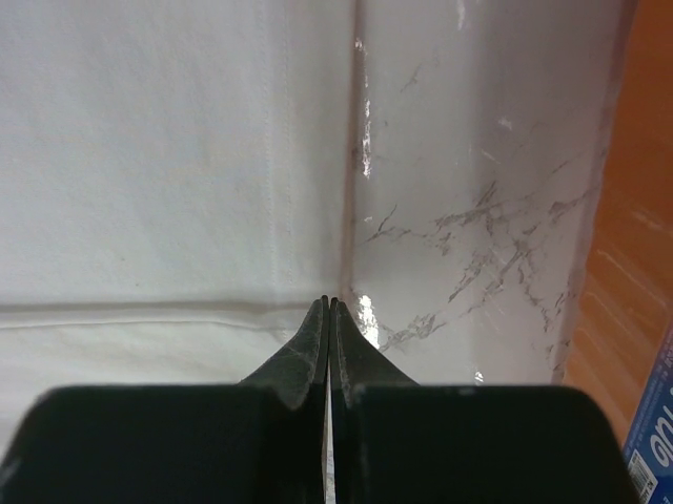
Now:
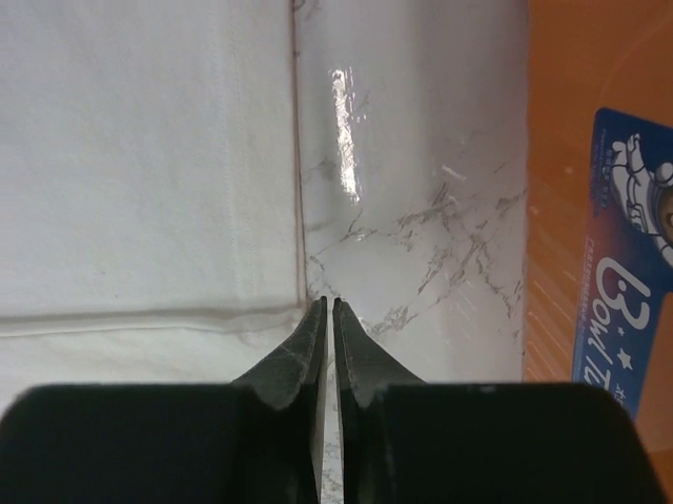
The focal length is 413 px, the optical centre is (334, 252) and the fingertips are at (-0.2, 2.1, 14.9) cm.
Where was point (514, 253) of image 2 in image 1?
[562, 263]
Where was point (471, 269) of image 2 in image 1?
[511, 278]
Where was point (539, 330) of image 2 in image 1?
[587, 349]
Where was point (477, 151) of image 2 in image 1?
[536, 148]
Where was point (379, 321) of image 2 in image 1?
[402, 328]
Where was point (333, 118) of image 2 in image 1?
[376, 94]
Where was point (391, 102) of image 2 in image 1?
[444, 82]
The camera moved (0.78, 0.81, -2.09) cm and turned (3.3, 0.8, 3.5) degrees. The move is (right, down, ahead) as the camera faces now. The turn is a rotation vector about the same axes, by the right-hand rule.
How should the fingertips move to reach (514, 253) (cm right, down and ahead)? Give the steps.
Match in image 1: (562, 263)
Lens distortion: small
Without the rotation = (562, 263) rotated by (-3.3, -0.8, -3.5) degrees = (556, 273)
Parallax in x = 556 - 514 = 42 px
Pixels from centre = 556 - 334 = 222 px
Depth = (focal length * move right - pixels from centre * move ahead) / parallax = (413 * 0.78 - 222 * (-2.09)) / 42 = (322.14 - (-463.98)) / 42 = 786.12 / 42 = 18.7 cm
Right of the camera = (x - centre x) * depth / focal length = (514 - 334) * 18.7 / 413 = 8.2 cm
Down from the camera = (y - centre y) * depth / focal length = (253 - 252) * 18.7 / 413 = 0.0 cm
From the fingertips = (right, down, depth) - fingertips = (8.2, 0.0, 18.7) - (-0.2, 2.1, 14.9) = (8.4, -2.1, 3.8) cm
If I closed now, would that point be between the fingertips? no
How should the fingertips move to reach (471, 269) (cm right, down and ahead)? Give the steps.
Match in image 1: (511, 278)
Lens distortion: small
Without the rotation = (511, 278) rotated by (-3.3, -0.8, -3.5) degrees = (507, 291)
Parallax in x = 507 - 471 = 36 px
Pixels from centre = 507 - 334 = 173 px
Depth = (focal length * move right - pixels from centre * move ahead) / parallax = (413 * 0.78 - 173 * (-2.09)) / 36 = (322.14 - (-361.57)) / 36 = 683.71 / 36 = 19.0 cm
Right of the camera = (x - centre x) * depth / focal length = (471 - 334) * 19.0 / 413 = 6.3 cm
Down from the camera = (y - centre y) * depth / focal length = (269 - 252) * 19.0 / 413 = 0.8 cm
From the fingertips = (right, down, depth) - fingertips = (6.3, 0.8, 19.0) - (-0.2, 2.1, 14.9) = (6.5, -1.3, 4.1) cm
If I closed now, would that point be between the fingertips? no
